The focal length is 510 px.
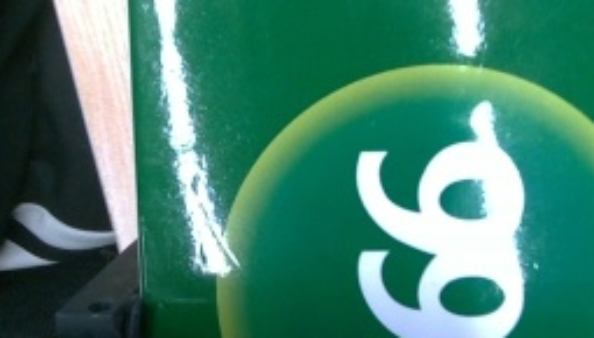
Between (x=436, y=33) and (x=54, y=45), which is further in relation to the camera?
(x=54, y=45)

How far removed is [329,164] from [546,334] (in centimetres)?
3.5

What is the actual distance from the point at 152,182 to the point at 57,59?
20.5 cm

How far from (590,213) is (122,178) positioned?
13.4 cm

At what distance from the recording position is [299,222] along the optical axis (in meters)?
0.064

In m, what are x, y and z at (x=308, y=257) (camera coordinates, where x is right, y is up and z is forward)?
(0.002, -0.011, 0.064)

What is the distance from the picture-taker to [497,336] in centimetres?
6.1

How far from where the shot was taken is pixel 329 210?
64 millimetres

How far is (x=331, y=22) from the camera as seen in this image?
63 mm

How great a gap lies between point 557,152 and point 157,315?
0.056 meters

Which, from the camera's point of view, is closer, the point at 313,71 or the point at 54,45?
the point at 313,71

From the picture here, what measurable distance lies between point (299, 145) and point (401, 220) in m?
0.016

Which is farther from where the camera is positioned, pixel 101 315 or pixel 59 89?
pixel 59 89

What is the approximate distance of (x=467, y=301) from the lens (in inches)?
2.41

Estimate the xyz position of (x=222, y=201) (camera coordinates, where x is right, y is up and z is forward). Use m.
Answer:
(-0.009, -0.004, 0.066)

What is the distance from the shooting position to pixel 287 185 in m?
0.064

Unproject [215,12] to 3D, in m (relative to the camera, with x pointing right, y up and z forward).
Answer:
(-0.010, 0.019, 0.065)

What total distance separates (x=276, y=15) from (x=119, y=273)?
4.4 cm

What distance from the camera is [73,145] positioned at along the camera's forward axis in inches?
10.37

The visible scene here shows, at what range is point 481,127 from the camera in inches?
2.38

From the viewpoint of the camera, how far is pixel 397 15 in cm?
6.2
